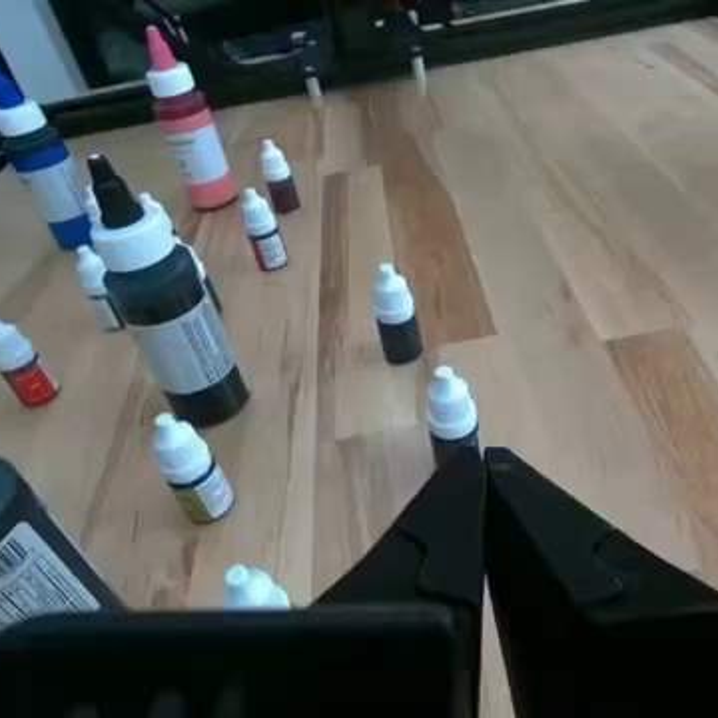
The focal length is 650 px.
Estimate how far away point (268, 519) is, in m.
0.244
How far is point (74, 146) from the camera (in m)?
0.637
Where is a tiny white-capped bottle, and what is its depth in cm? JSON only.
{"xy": [196, 477], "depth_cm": 23.1}
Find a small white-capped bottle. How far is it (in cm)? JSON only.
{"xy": [252, 591], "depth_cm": 17.2}
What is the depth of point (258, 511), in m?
0.248
